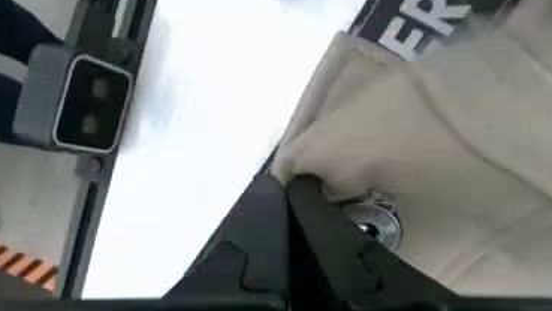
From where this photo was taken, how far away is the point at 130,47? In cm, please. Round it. Around 23 cm
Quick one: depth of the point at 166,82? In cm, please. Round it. Around 24 cm
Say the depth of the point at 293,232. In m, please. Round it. Around 0.09 m
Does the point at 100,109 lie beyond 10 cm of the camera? Yep
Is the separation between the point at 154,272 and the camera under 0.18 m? Nope
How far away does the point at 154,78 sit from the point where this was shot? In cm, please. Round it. Around 24 cm
